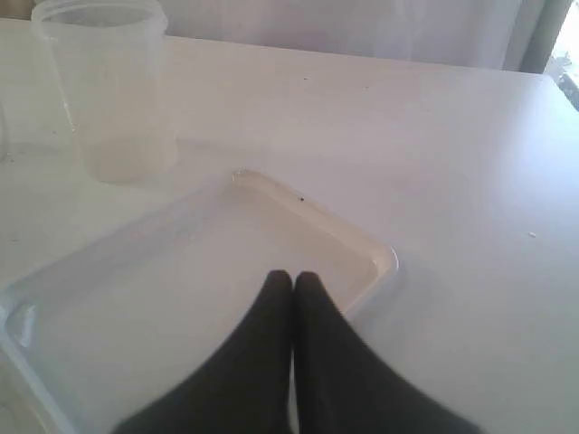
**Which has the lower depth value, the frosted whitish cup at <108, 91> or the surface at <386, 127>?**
frosted whitish cup at <108, 91>

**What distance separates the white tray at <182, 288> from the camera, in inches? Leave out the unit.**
11.5

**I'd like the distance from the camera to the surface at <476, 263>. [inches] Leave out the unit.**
12.8

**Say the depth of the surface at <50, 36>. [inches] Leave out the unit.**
11.4

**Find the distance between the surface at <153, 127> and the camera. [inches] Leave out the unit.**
14.3

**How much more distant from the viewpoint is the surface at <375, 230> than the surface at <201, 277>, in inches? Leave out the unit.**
2.0

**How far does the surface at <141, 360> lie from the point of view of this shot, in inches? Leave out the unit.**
9.8

